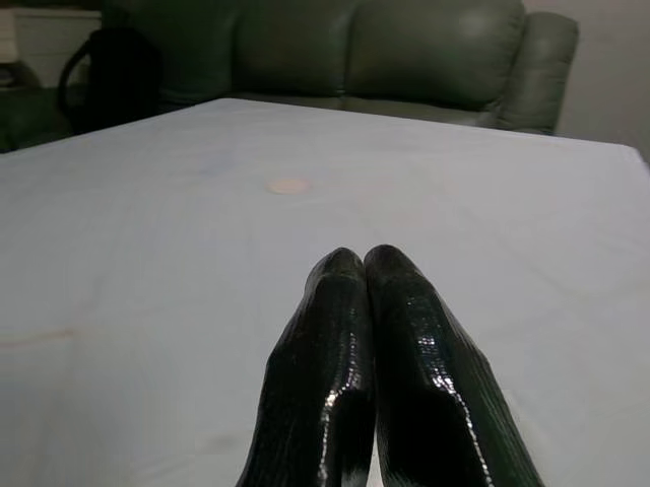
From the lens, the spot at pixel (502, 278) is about 306 mm away.
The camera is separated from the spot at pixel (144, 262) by 315 mm.
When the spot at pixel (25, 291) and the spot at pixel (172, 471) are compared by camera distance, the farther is the spot at pixel (25, 291).
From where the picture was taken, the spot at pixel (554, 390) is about 216 mm away.
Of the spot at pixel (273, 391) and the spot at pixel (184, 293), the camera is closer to the spot at pixel (273, 391).
